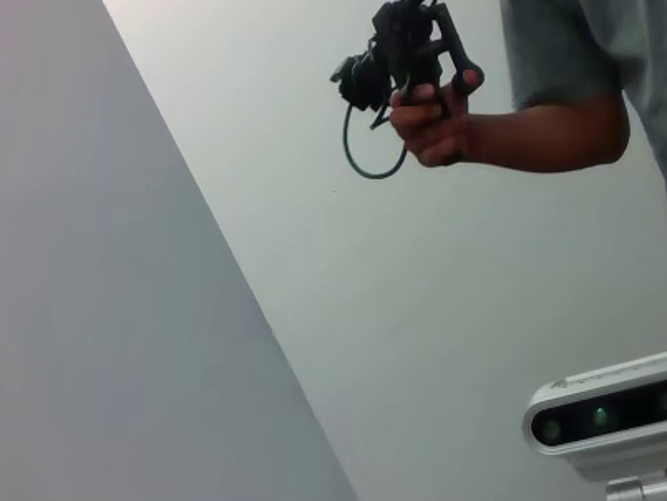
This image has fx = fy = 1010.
<question>From this vantage point, how far off is point column 491, row 418, in m?</question>
<answer>2.73 metres</answer>
<question>From this vantage point, how far off is point column 623, row 208, in m?</question>
<answer>2.82 metres</answer>
<question>From this vantage point, how far off is point column 501, row 186, in m?</question>
<answer>2.82 metres</answer>
<question>From this vantage point, how far off is point column 15, row 296, in m?</question>
<answer>0.87 metres</answer>
<question>From this vantage point, how far off is point column 465, row 450, in m?</question>
<answer>2.72 metres</answer>
<question>From this vantage point, how far off is point column 503, row 211, in m?</question>
<answer>2.81 metres</answer>
